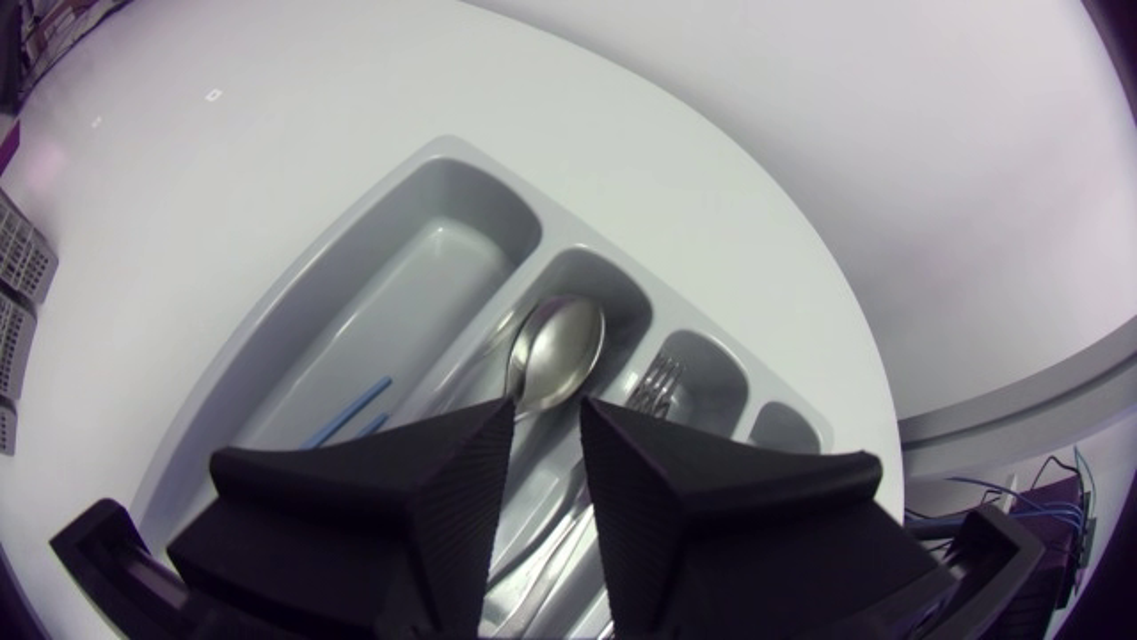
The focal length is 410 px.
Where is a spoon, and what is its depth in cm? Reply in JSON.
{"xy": [555, 347], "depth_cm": 20.0}
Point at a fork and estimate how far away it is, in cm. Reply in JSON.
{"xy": [658, 377], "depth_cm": 21.0}
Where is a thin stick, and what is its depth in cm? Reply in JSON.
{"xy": [347, 413], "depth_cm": 18.9}
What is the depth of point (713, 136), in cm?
35.4
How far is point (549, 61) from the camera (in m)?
0.342
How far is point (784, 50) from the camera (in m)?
0.279
